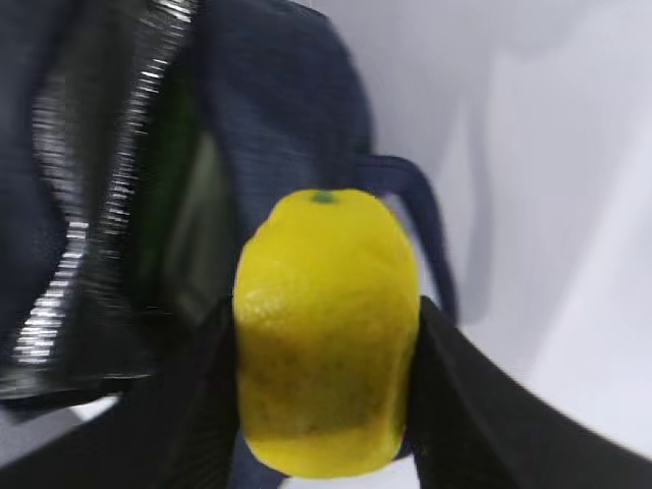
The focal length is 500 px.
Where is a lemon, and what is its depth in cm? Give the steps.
Location: (326, 331)
Endpoints: (236, 334), (417, 334)
Size in pixels = 417 - 236 = 181 px
Real size ≈ 3.6 cm
Depth = focal length * real size / size in pixels = 500 * 3.6 / 181 = 9.9 cm
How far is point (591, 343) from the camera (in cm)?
25.0
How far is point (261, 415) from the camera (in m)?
0.103
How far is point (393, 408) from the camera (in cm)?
10.3
